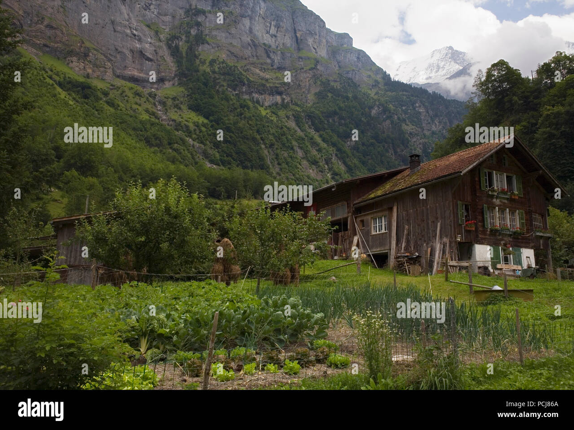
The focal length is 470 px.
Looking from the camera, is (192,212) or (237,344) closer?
(237,344)

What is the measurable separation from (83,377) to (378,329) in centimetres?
465

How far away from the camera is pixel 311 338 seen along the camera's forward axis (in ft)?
31.7

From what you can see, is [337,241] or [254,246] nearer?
[254,246]

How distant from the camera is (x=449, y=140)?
5820 cm

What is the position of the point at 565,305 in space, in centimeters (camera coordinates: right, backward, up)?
(921, -1559, -300)

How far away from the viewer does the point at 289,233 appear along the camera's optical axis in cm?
2147

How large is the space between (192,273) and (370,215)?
13.8 meters

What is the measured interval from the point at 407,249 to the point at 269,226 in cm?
1080

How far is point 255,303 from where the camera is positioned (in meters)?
10.7

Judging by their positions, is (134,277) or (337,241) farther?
(337,241)

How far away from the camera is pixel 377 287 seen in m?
14.3

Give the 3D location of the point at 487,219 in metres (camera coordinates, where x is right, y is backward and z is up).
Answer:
(11.29, -26.52, -0.27)

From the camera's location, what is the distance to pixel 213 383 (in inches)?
296

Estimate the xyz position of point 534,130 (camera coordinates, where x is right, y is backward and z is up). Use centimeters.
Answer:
(2607, -4966, 889)

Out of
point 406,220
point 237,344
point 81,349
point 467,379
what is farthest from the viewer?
point 406,220

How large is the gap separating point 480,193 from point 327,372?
71.2 ft

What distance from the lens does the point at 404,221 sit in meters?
28.7

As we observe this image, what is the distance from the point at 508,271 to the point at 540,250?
15.0 feet

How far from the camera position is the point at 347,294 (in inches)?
494

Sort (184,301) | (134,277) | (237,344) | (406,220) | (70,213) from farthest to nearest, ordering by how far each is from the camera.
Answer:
1. (70,213)
2. (406,220)
3. (134,277)
4. (184,301)
5. (237,344)

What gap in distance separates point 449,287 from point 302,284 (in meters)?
6.15

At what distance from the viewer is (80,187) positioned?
68322 mm
